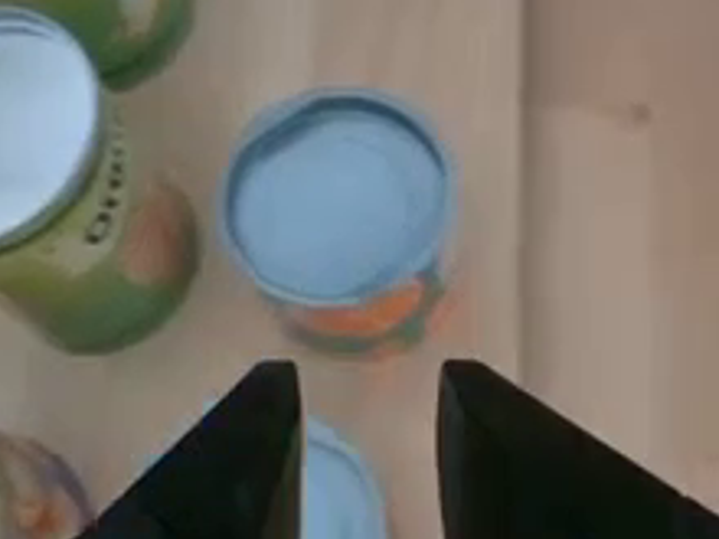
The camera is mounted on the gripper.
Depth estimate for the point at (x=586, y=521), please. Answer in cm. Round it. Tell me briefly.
About 7 cm from the camera.
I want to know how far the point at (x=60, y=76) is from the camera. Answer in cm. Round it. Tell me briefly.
26 cm, roughly.
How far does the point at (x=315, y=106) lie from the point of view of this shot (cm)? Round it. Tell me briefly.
Roughly 30 cm from the viewpoint.
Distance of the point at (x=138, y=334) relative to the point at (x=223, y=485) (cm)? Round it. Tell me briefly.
Just about 27 cm.
